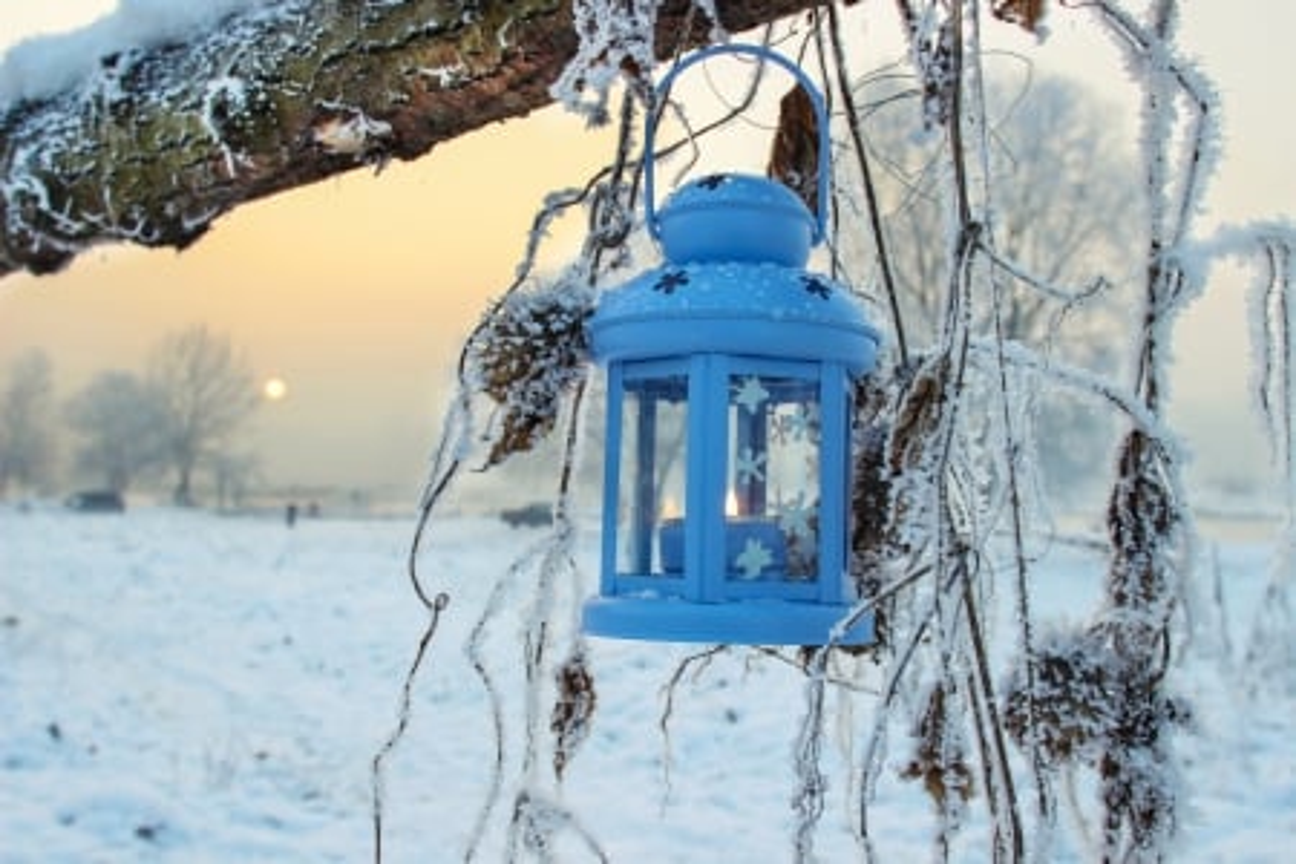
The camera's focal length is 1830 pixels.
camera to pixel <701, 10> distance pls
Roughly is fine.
About 667 mm.

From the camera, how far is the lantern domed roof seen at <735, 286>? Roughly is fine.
About 665 mm.

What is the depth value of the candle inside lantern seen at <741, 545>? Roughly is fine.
About 688 mm.

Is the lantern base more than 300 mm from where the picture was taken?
Yes.

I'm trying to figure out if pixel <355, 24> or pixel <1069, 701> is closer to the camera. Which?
Pixel <1069, 701>.

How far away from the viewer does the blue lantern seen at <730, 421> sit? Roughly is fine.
About 680 mm.

